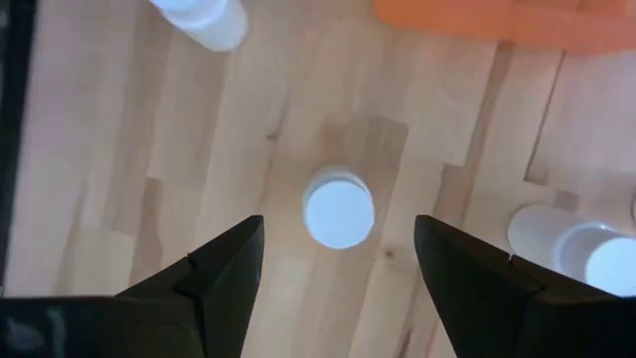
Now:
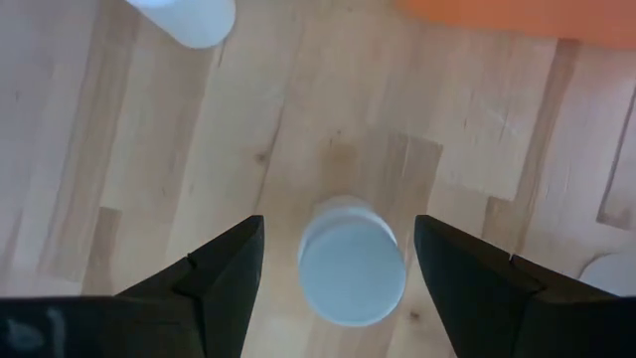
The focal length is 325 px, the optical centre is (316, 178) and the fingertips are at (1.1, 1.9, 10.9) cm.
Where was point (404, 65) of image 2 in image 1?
[380, 62]
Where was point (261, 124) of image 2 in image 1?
[271, 111]
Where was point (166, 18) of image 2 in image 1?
[193, 31]
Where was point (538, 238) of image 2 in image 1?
[481, 194]
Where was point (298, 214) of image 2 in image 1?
[300, 178]
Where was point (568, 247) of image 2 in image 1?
[503, 200]
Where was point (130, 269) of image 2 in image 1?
[171, 227]
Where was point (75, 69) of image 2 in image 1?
[121, 69]
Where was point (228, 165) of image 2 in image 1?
[245, 143]
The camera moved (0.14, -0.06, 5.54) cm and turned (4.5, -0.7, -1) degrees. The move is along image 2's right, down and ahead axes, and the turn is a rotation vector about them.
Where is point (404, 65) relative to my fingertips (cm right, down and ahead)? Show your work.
Same point in image 1: (380, 62)
Lens distortion: small
With the camera's turn undone = (380, 62) rotated by (-4.5, 0.7, 1) degrees = (384, 91)
Disparity in y = 91 − 65 = 26 px
Pixels from centre = 91 − 178 = -87 px
Depth = (focal length × move down − pixels from centre × move ahead) / disparity = (325 × (-0.06) − (-87) × 5.54) / 26 = (-19.5 − (-481.98)) / 26 = 462.48 / 26 = 17.8 cm
Right of the camera = (x − centre x) × depth / focal length = (404 − 316) × 17.8 / 325 = 4.8 cm
Down from the camera = (y − centre y) × depth / focal length = (65 − 178) × 17.8 / 325 = -6.2 cm
Offset = (right, down, depth) − fingertips = (4.8, -6.2, 17.8) − (1.1, 1.9, 10.9) = (3.7, -8.1, 6.9) cm
Between the fingers? no
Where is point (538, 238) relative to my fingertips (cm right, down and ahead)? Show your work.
Same point in image 1: (481, 194)
Lens distortion: small
With the camera's turn undone = (481, 194) rotated by (-4.5, 0.7, 1) degrees = (487, 223)
Disparity in x = 487 − 538 = -51 px
Pixels from centre = 487 − 316 = 171 px
Depth = (focal length × move right − pixels from centre × move ahead) / disparity = (325 × 0.14 − 171 × 5.54) / (-51) = (45.5 − 947.34) / (-51) = -901.84 / (-51) = 17.7 cm
Right of the camera = (x − centre x) × depth / focal length = (538 − 316) × 17.7 / 325 = 12.1 cm
Down from the camera = (y − centre y) × depth / focal length = (238 − 178) × 17.7 / 325 = 3.3 cm
Offset = (right, down, depth) − fingertips = (12.1, 3.3, 17.7) − (1.1, 1.9, 10.9) = (11.0, 1.4, 6.8) cm
Between the fingers? no
